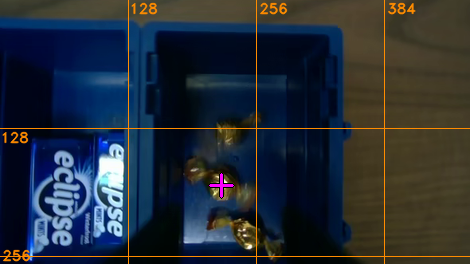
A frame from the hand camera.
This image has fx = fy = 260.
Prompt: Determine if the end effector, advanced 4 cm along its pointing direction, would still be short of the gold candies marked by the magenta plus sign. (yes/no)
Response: yes

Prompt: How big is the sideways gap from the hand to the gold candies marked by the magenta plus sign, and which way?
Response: 1.1 cm to the left

